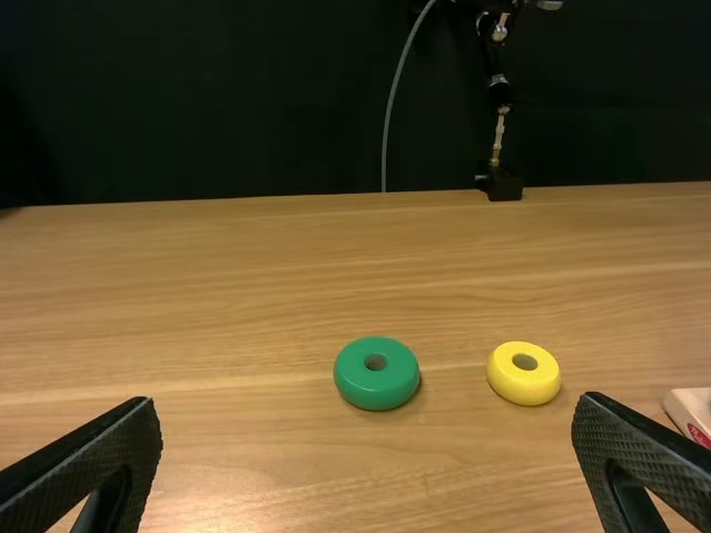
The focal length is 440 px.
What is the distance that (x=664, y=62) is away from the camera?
653mm

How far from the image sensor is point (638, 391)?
0.966 feet

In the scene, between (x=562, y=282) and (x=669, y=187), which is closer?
(x=562, y=282)

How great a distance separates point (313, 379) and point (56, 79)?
0.575 m

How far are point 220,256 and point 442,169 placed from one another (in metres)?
0.398

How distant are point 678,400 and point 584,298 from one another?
13.7 cm

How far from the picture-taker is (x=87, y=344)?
0.338m

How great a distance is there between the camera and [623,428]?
6.8 cm

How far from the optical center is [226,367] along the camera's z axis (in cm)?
31.6

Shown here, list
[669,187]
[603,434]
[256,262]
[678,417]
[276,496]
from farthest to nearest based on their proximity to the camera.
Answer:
[669,187]
[256,262]
[678,417]
[276,496]
[603,434]

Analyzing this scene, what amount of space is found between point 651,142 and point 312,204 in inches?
22.81

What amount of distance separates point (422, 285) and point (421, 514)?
8.68 inches

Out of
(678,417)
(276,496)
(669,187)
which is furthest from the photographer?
(669,187)

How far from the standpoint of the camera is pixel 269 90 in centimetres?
61.7

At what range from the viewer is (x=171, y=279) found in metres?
0.419

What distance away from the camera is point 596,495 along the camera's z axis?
7.4 cm

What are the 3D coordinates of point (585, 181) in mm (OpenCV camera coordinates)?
(396, -146, 740)

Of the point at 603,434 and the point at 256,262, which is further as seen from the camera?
the point at 256,262

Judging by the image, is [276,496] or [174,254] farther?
[174,254]

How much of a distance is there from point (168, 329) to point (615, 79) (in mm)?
718

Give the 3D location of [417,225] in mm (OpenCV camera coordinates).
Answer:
(75, -50, 524)

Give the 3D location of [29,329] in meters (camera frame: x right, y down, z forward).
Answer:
(-0.266, 0.052, 0.354)

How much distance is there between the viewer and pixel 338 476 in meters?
0.241
